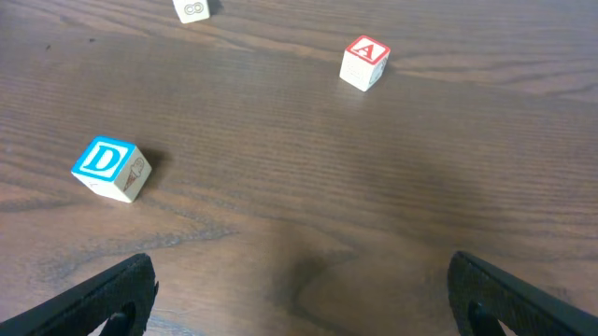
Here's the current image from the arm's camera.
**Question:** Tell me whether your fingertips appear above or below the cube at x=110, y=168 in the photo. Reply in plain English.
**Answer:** In the photo, the fingertips are below the cube at x=110, y=168.

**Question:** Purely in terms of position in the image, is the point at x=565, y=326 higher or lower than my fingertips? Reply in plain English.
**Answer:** The point at x=565, y=326 is lower in the image.

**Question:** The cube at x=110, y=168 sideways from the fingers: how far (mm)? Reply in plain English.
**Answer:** Compared with the fingertips, the cube at x=110, y=168 sits off to the side by 117 mm left.

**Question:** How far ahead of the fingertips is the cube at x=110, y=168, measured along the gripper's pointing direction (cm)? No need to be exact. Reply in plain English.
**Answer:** Depth-wise, along the approach, the cube at x=110, y=168 lies in front of the fingers by 10 cm.

